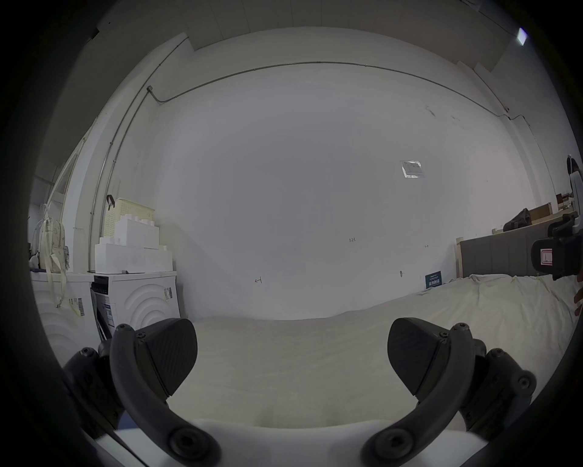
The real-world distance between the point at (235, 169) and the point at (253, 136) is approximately 0.34m.
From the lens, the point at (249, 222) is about 1.16m away.
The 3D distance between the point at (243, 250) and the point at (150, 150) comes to 1.73m.
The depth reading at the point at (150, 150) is 1.39m.
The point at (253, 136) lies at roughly 1.27m from the camera.
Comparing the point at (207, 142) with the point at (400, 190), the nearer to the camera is the point at (400, 190).
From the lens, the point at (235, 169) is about 1.24m away.
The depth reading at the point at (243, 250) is 1.14m.
